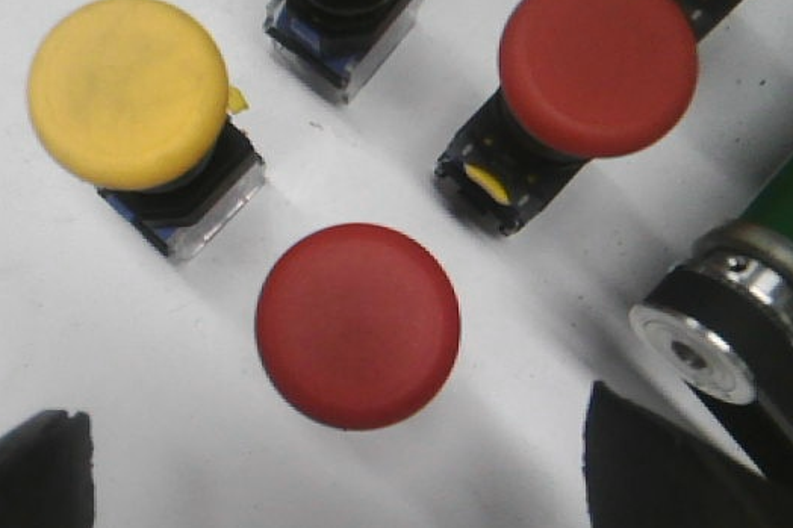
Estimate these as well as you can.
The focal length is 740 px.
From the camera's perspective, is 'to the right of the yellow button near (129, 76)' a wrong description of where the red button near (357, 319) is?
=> no
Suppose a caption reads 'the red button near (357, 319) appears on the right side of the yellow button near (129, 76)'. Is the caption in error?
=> no
